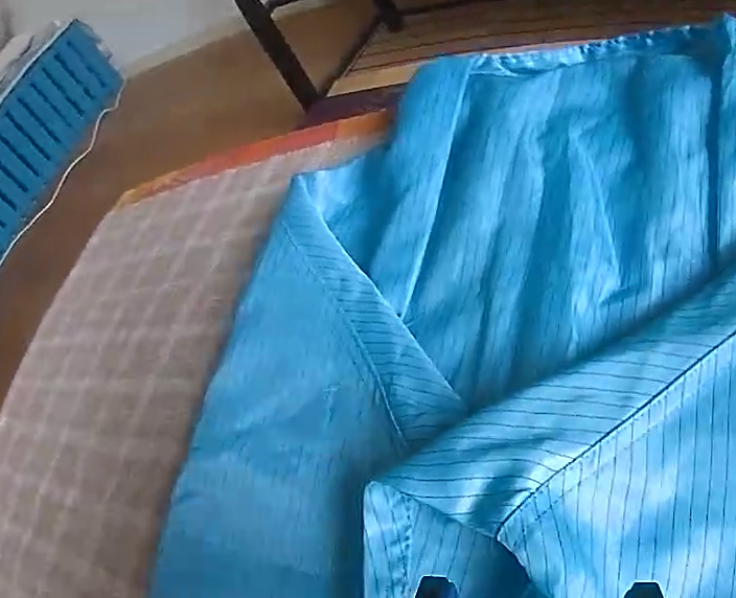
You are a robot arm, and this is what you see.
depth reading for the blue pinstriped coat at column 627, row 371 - 214 mm
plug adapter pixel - not in view
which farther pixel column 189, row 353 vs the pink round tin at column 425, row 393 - no pink round tin visible
